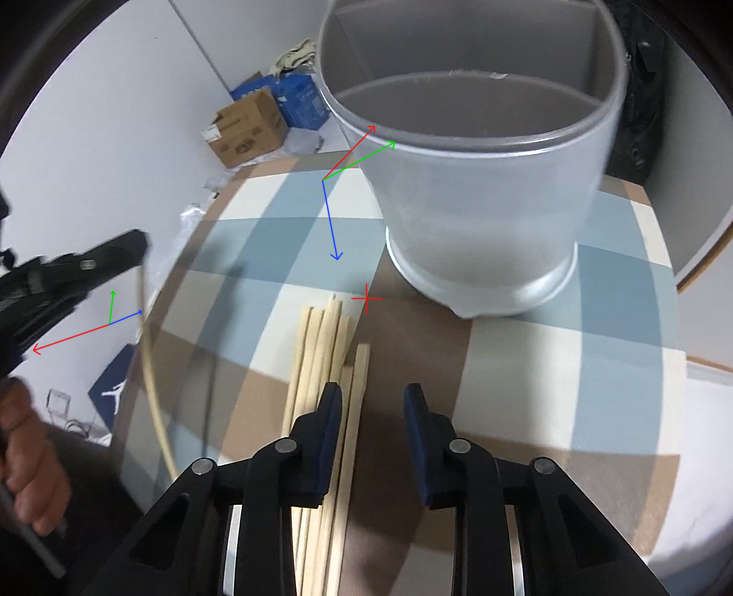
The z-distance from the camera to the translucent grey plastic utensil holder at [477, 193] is 7.1 cm.
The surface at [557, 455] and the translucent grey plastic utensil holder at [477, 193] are 12.3 cm apart.
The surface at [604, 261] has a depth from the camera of 13.5 cm.
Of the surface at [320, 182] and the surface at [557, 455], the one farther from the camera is the surface at [320, 182].
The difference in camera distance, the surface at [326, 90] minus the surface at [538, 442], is -3.9 cm.
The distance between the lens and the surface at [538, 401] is 11.9 cm.
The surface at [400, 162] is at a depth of 7.2 cm.
